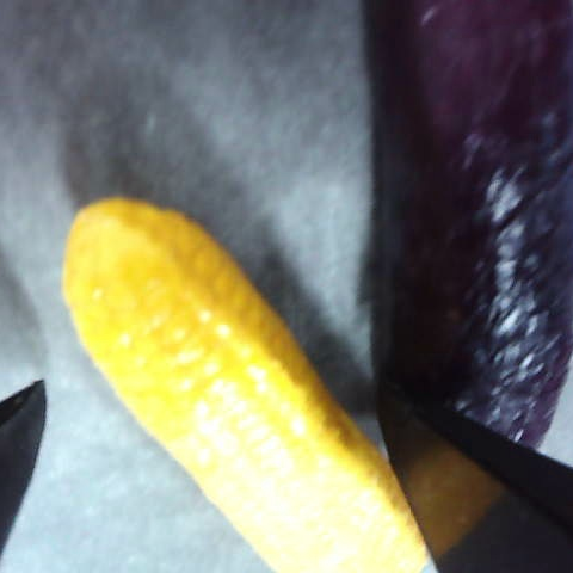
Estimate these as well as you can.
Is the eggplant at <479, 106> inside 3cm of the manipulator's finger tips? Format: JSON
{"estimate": false}
